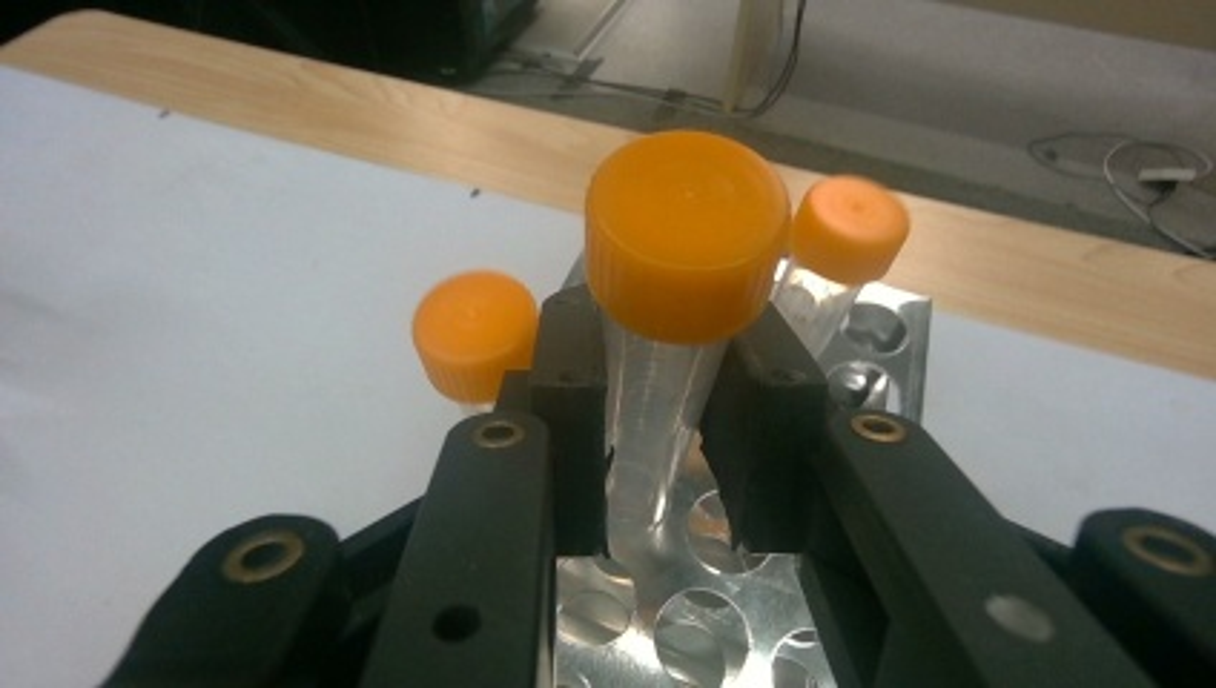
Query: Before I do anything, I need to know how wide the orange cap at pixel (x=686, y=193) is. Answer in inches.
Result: 0.7 in
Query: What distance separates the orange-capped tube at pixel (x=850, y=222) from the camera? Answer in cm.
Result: 11.7 cm
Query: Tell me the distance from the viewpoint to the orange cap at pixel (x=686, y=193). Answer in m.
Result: 0.058 m
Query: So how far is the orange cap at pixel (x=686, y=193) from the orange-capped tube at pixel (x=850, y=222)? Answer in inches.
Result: 2.8 in
